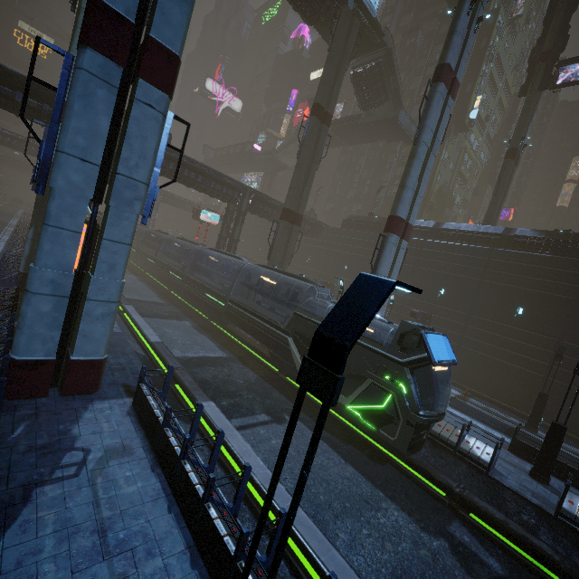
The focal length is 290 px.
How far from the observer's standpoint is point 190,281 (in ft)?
84.0

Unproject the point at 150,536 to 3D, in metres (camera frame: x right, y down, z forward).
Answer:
(-2.57, 4.57, 5.35)

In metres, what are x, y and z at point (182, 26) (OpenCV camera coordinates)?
(-2.95, -7.23, 7.96)

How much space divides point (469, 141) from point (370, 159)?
1543 cm

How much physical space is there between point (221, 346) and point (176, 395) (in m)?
7.96

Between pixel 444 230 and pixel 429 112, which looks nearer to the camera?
pixel 429 112

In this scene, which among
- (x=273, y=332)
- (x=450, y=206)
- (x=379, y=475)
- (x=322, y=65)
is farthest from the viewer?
(x=322, y=65)

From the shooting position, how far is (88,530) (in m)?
5.15

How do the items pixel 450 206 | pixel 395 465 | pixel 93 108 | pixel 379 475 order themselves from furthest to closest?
pixel 450 206 → pixel 395 465 → pixel 379 475 → pixel 93 108

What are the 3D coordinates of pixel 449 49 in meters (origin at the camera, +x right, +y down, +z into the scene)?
(9.16, -13.78, 16.61)

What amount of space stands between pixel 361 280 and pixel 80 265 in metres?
8.76

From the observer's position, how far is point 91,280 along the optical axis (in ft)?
26.6

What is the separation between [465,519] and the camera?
9.82 m

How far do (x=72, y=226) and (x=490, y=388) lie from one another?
28.9 m

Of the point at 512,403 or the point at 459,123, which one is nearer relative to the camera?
the point at 512,403

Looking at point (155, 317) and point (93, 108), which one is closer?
point (93, 108)

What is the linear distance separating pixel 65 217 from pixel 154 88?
4.22m

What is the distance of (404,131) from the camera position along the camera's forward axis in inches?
1423

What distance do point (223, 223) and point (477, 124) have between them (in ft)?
150

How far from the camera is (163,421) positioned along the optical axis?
23.8 feet

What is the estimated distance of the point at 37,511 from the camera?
5.21m

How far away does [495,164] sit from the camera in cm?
5138

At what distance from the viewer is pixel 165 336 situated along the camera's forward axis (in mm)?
18484
